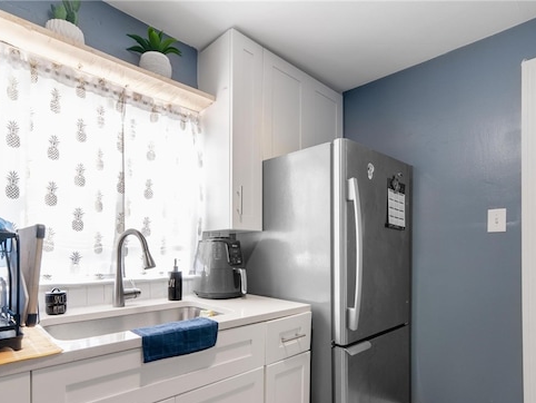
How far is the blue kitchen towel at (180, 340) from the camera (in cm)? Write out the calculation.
Edge pixels: (141, 346), (218, 330)
True size ~ 27.7 cm
Size in pixels = sqrt((218 - 141)**2 + (346 - 330)**2) = 79 px
Focal length ~ 330 px
Depth = focal length * true size / size in pixels = 330 * 27.7 / 79 = 115.7 cm
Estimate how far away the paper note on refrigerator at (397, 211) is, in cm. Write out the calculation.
Edge pixels: (396, 191), (396, 228)
True size ~ 22.3 cm
Size in pixels = 228 - 191 = 37 px
Depth = focal length * true size / size in pixels = 330 * 22.3 / 37 = 198.9 cm
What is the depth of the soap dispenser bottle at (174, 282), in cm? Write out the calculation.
Edge pixels: (175, 258), (175, 301)
True size ~ 23.0 cm
Size in pixels = 301 - 258 = 43 px
Depth = focal length * true size / size in pixels = 330 * 23.0 / 43 = 176.5 cm
